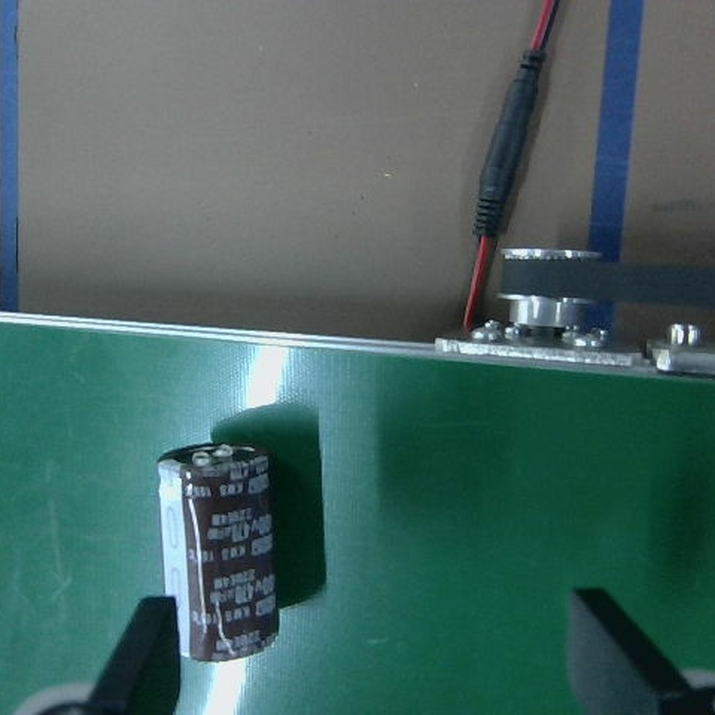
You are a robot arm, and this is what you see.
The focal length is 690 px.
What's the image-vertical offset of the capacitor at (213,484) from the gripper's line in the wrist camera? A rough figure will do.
Up 25 mm.
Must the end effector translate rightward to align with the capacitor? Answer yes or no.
No.
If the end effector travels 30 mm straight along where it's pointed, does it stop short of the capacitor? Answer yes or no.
No.
